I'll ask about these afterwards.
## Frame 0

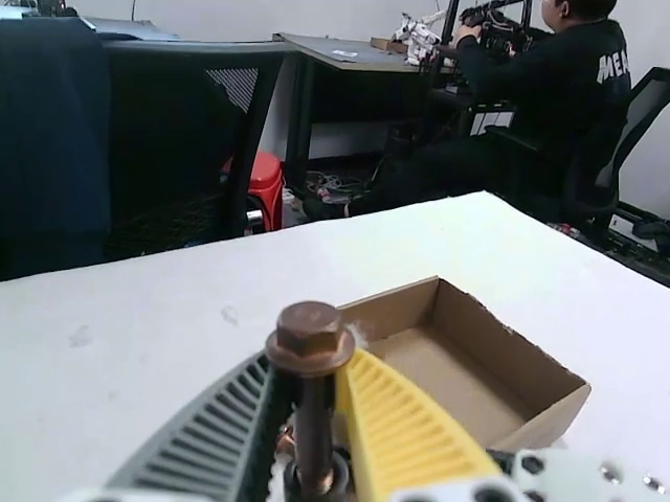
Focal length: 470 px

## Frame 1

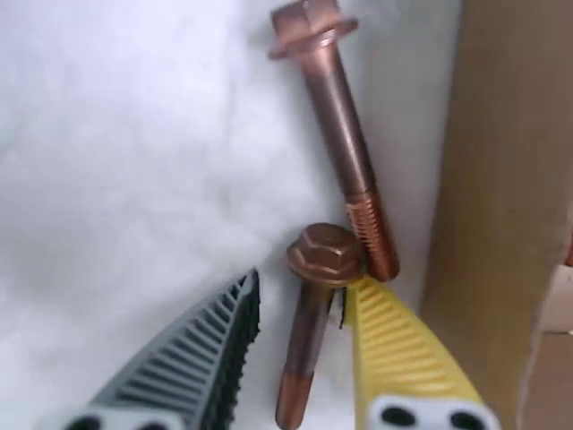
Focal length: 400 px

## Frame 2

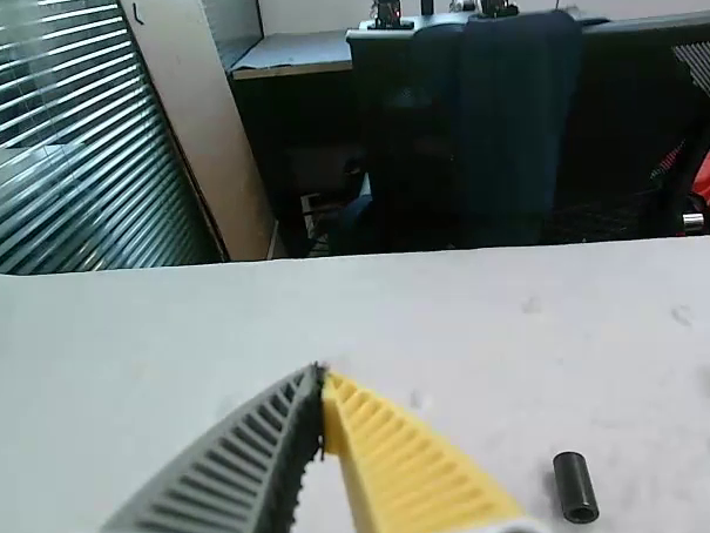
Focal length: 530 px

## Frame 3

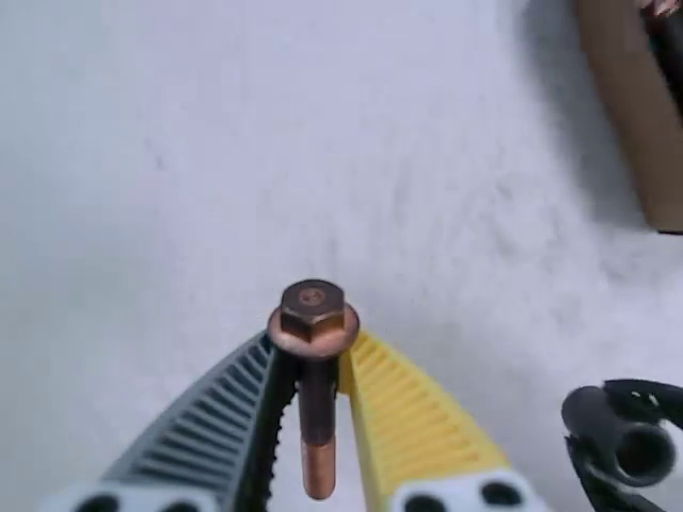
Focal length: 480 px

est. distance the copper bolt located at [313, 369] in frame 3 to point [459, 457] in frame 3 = 0.04 meters
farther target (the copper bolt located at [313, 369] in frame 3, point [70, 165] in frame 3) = point [70, 165] in frame 3
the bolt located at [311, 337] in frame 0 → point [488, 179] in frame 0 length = 1.65 meters
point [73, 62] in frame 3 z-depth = 0.28 meters
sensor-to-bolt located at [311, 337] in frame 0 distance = 0.11 meters
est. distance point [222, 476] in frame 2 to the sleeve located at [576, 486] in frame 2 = 0.26 meters
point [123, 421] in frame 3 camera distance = 0.29 meters
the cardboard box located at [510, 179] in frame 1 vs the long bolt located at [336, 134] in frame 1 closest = the cardboard box
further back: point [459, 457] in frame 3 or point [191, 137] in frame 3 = point [191, 137] in frame 3
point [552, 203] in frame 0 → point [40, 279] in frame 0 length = 1.53 meters
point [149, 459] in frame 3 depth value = 0.08 meters
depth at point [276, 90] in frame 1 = 0.11 meters
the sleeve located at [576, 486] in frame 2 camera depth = 0.28 meters
